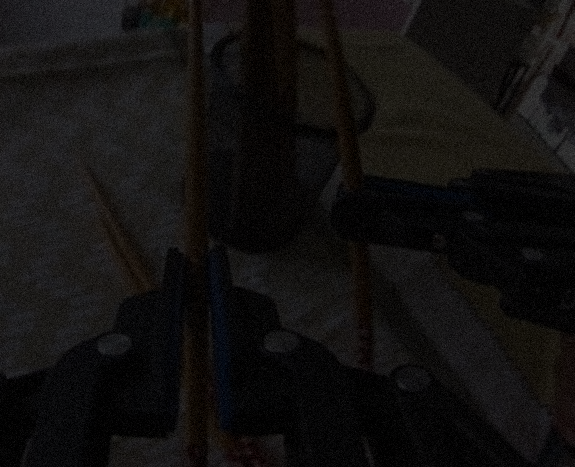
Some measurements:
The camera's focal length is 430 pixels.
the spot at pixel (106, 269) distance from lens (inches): 8.2
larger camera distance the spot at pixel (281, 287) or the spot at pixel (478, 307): spot at pixel (478, 307)
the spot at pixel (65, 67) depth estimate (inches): 10.5
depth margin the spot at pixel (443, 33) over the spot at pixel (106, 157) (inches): 21.2
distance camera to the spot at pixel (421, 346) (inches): 9.9
